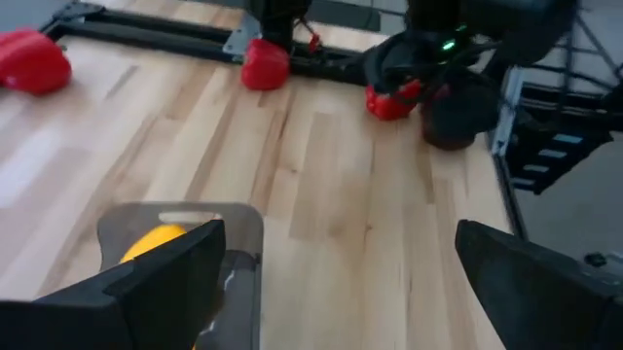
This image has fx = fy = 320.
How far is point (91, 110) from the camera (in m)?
0.443
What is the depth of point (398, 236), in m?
0.376
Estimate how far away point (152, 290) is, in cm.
6.6
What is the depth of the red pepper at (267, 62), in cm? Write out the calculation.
Real span: about 7.2 cm
Edges: (260, 89), (273, 43)
Span in the image = sqrt((273 - 260)^2 + (89 - 43)^2) = 48 px
Depth = focal length * real span / span in the image = 320 * 7.2 / 48 = 48.0 cm
